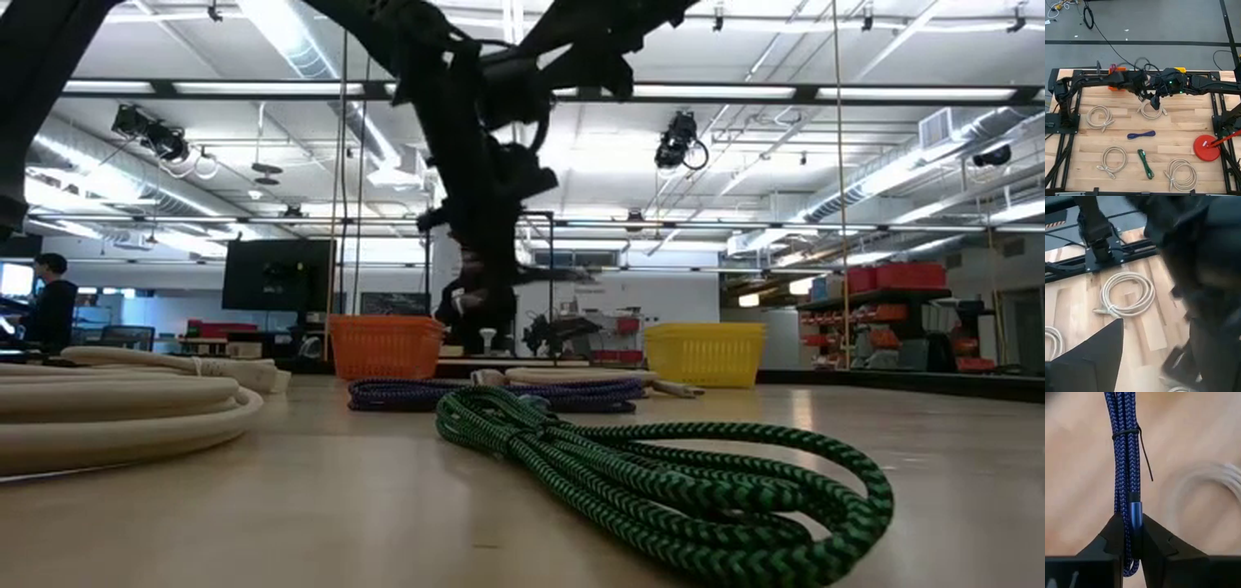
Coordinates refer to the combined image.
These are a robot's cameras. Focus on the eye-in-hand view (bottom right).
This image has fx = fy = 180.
**Question:** Compute the depth of pixel x=1208, y=468 in camera coordinates. (in cm) Return JSON.
**Answer:** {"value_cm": 24.1}

**Question:** Judging from the image, how far is pixel x=1166, y=507 from pixel x=1208, y=468 (cm)? Return JSON.
**Answer:** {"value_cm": 7.5}

**Question:** Estimate the true distance between pixel x=1059, y=489 and pixel x=1112, y=472. (in cm) Return JSON.
**Answer:** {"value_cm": 6.8}

**Question:** What distance is pixel x=1086, y=428 from the camera at (cm)? Return JSON.
**Answer:** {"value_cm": 22.2}

**Question:** Where along the depth axis is pixel x=1059, y=489, counting from the camera (cm)? Return JSON.
**Answer:** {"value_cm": 20.5}

**Question:** does the camera sit more than 17 cm from pixel x=1166, y=507
Return JSON.
**Answer:** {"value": true}

